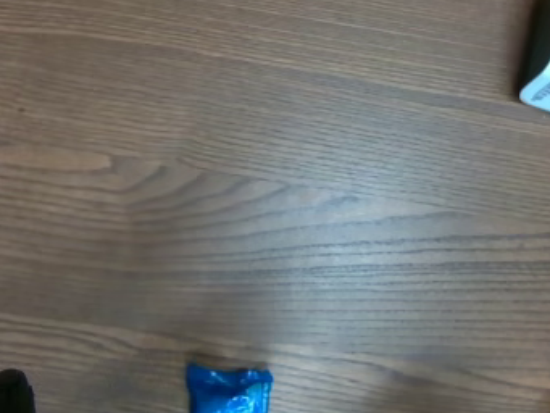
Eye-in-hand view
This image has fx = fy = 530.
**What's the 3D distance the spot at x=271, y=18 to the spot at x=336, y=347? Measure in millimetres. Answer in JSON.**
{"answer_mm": 259}

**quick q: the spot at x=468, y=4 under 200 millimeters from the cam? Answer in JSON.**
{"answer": false}

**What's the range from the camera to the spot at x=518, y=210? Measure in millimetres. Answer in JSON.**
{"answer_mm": 411}

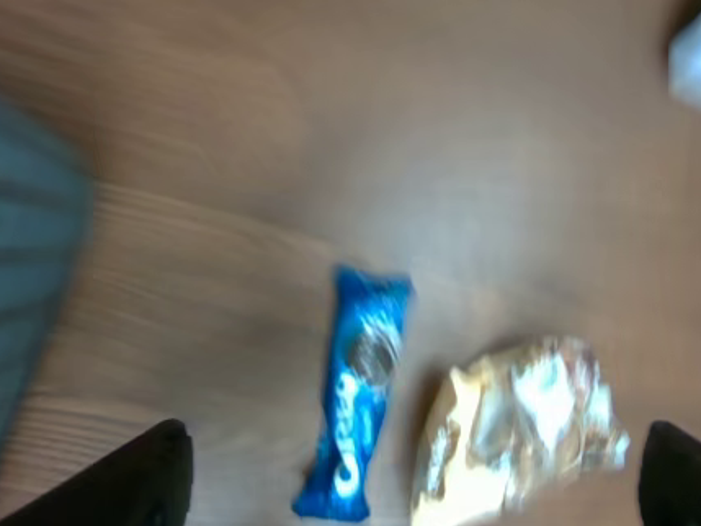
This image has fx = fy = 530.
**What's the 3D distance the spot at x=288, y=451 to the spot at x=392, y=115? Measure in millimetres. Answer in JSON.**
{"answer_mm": 288}

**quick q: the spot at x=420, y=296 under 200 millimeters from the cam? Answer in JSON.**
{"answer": false}

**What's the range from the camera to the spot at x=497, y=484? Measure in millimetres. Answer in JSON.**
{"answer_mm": 396}

